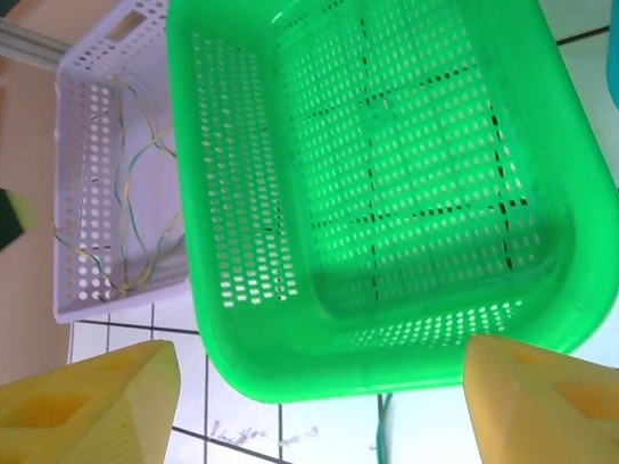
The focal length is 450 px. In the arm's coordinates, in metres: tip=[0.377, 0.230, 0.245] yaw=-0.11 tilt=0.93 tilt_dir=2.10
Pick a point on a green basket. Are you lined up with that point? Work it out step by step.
Green basket: pixel (182, 146)
Spot straight below the gripper: (518, 328)
Error right in the image ≈ -0.231 m
Error up in the image ≈ 0.136 m
Image right, in the arm's axes = (cos(yaw), sin(yaw)) = (cos(-0.11), sin(-0.11)) = (0.994, -0.110)
Image up, in the arm's axes = (-sin(yaw), cos(yaw)) = (0.110, 0.994)
Move = error right × image right + error up × image up = -0.231 × (0.994, -0.110) + 0.136 × (0.110, 0.994) = (-0.215, 0.161) m
Target = tip + move = (0.377, 0.230) + (-0.215, 0.161) = (0.162, 0.391) m
Distance to move = √((-0.215)² + 0.161²) = 0.269 m
Lined up (within 0.02 m)? 0.269 ≥ 0.02, so no
